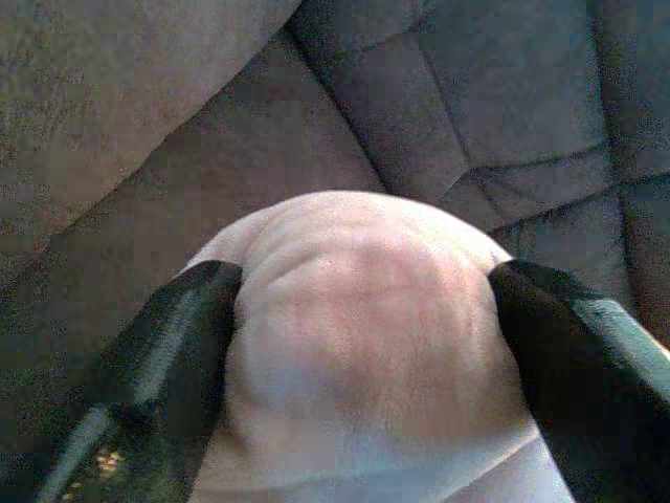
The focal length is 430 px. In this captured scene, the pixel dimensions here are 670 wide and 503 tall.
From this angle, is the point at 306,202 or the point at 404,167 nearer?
the point at 306,202

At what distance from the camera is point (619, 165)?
60.4 cm

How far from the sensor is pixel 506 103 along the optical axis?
1.654 feet

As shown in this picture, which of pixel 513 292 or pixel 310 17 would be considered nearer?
pixel 513 292

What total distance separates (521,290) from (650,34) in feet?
1.840

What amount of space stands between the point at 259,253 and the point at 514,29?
0.468m

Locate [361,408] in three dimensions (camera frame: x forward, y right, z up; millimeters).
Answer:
(70, 4, -26)

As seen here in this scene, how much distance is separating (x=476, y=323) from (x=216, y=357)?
50 millimetres

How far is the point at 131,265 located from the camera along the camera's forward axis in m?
0.265

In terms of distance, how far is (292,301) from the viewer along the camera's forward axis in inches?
3.07

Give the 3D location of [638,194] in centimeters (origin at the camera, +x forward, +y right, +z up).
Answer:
(64.0, 45.6, 8.3)

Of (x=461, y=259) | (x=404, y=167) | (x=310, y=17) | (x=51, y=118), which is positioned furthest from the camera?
(x=404, y=167)

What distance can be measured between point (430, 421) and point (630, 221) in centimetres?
75.0

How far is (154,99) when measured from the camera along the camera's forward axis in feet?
0.667

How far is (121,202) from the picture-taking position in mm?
267

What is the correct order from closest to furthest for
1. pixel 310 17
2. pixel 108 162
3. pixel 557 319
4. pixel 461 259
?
pixel 557 319, pixel 461 259, pixel 108 162, pixel 310 17

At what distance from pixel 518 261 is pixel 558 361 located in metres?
0.025

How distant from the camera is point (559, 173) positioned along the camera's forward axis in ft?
1.948

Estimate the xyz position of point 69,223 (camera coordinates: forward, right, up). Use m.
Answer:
(0.226, -0.146, 0.014)

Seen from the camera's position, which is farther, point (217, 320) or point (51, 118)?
point (51, 118)

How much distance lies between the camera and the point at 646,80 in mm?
513

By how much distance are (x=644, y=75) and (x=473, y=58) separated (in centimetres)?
22.6

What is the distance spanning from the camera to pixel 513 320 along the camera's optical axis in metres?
0.083
